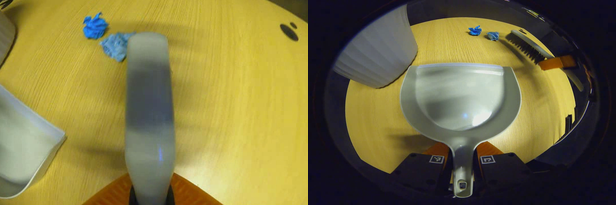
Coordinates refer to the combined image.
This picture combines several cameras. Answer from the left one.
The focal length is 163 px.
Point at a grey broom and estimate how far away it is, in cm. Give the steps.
Location: (149, 101)
Endpoints: (126, 161), (174, 161)
Size in pixels = 174 - 126 = 48 px
Real size: about 3.1 cm
Depth = focal length * real size / size in pixels = 163 * 3.1 / 48 = 10.5 cm
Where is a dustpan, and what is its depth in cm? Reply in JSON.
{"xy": [9, 142], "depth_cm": 17.8}
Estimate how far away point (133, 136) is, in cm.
10.0
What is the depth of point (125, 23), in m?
0.206
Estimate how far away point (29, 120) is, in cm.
18.5
